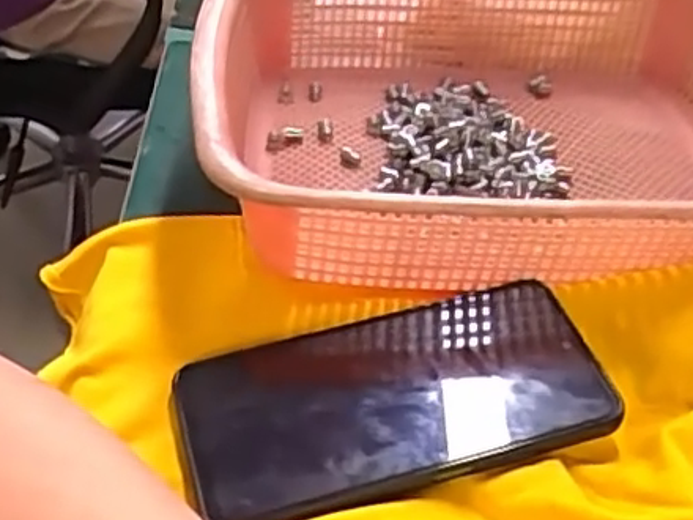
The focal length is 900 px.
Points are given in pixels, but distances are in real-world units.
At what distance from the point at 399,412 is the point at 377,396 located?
0.011m

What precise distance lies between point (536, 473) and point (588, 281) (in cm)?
10.1

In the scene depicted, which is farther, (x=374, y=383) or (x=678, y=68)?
(x=678, y=68)

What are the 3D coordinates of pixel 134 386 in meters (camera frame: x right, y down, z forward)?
(-0.085, 0.051, 0.359)

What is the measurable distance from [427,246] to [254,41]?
0.592 feet

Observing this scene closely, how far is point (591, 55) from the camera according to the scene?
0.528m

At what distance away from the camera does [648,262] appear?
384mm

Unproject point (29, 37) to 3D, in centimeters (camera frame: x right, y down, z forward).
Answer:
(-40.3, -28.2, 112.4)

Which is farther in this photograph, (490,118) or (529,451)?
(490,118)

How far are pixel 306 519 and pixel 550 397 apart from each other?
10.5cm

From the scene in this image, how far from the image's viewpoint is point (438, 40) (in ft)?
1.712

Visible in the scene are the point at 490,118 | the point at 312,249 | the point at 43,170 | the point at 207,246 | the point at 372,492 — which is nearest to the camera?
the point at 372,492

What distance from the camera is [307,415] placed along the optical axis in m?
0.342

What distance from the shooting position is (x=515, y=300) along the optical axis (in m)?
0.396

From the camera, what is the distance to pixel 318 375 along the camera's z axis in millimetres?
355

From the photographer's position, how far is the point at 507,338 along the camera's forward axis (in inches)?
16.27

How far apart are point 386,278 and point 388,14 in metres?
0.190

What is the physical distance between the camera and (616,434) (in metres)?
0.350

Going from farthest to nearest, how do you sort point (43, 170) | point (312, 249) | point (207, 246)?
1. point (43, 170)
2. point (207, 246)
3. point (312, 249)

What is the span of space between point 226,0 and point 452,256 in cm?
18.4

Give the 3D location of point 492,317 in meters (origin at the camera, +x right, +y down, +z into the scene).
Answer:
(0.065, 0.026, 0.404)

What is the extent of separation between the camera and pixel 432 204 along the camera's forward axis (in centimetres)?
34.3
